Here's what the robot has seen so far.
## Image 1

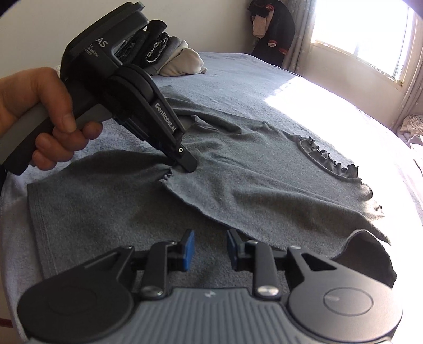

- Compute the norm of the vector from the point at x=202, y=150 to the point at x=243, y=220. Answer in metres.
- About 0.129 meters, straight-line.
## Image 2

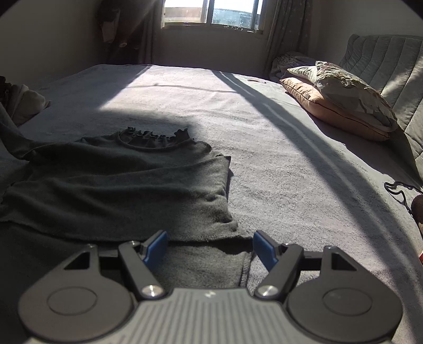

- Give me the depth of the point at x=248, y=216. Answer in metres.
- I'd estimate 0.241 meters.
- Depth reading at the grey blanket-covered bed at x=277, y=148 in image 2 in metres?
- About 0.396 meters.
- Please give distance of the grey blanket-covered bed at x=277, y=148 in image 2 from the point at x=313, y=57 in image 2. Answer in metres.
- The distance is about 2.348 meters.
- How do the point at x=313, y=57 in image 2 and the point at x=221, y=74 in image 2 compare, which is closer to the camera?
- It looks like the point at x=221, y=74 in image 2 is nearer.
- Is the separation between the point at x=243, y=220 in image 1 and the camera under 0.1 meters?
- No
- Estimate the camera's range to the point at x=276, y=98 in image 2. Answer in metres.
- It's 0.815 meters away.
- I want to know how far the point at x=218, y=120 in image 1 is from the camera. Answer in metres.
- It's 0.338 meters away.
